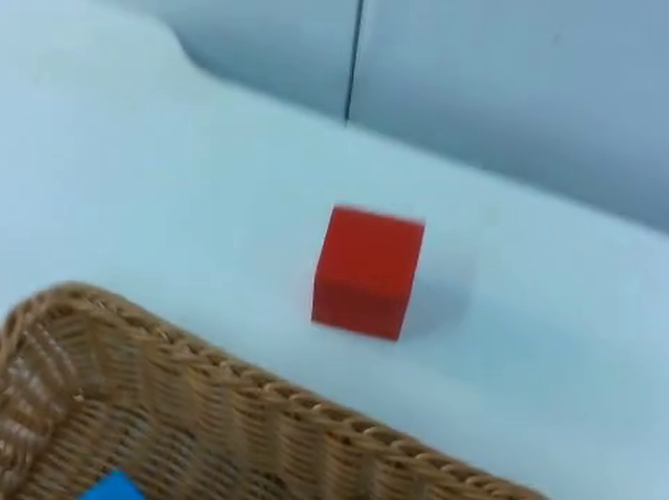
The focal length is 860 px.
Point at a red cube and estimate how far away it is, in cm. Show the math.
Location: (371, 252)
Edge pixels: (352, 329), (379, 215)
Span in pixels = sqrt((379 - 352)^2 + (329 - 215)^2) = 117 px
True span ≈ 6.2 cm
Depth = focal length * true span / span in pixels = 860 * 6.2 / 117 = 45.6 cm
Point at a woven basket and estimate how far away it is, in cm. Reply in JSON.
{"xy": [88, 387], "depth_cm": 43.6}
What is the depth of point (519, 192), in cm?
51.3
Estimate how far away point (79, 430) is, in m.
0.431
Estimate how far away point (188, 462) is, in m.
0.422
